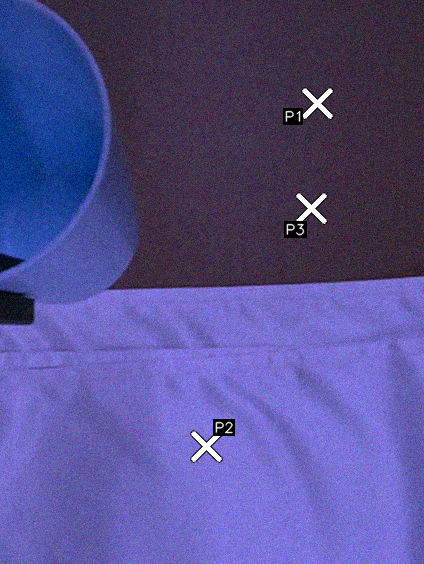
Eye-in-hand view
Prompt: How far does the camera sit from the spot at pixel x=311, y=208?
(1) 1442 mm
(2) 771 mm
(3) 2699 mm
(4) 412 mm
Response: 4

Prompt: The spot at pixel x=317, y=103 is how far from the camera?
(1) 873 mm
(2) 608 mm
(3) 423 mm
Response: 3

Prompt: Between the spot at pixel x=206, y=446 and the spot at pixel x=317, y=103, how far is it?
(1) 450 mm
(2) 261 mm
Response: 2

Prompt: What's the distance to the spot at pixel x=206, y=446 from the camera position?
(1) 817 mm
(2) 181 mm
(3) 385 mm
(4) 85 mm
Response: 3

